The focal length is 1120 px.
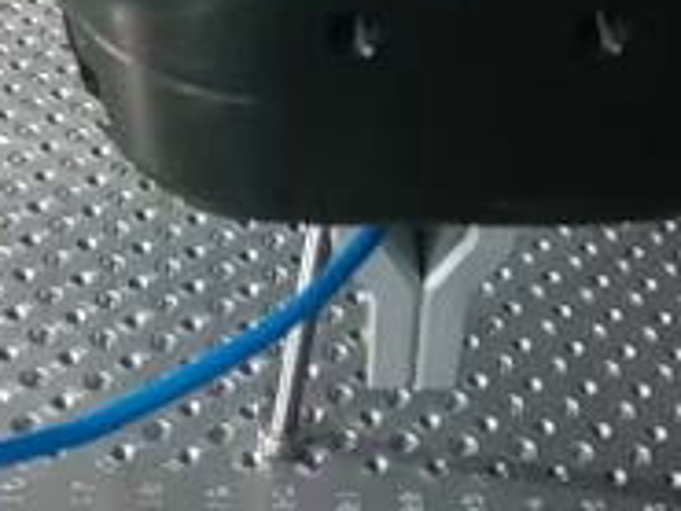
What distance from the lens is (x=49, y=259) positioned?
406 millimetres

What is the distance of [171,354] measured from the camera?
1.234 feet

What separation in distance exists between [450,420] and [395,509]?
0.145 ft

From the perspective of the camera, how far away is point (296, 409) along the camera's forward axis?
13.56 inches

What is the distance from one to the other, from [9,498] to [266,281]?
13.0 centimetres

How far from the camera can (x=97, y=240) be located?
416 millimetres

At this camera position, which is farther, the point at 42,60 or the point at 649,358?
the point at 42,60

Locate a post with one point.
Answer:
(288, 358)

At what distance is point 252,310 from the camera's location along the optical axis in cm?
39.9

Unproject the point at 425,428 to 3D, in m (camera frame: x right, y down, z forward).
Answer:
(0.028, 0.058, 0.373)

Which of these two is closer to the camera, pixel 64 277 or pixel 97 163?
pixel 64 277

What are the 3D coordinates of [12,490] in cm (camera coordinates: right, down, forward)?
(-9.6, 6.9, 32.3)

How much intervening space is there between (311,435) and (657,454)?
11.8 centimetres

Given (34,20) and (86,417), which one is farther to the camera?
(34,20)

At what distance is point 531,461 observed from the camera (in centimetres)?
36.4

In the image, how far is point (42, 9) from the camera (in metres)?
0.539

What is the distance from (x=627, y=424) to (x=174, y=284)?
0.167 m

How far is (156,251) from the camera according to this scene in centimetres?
41.6
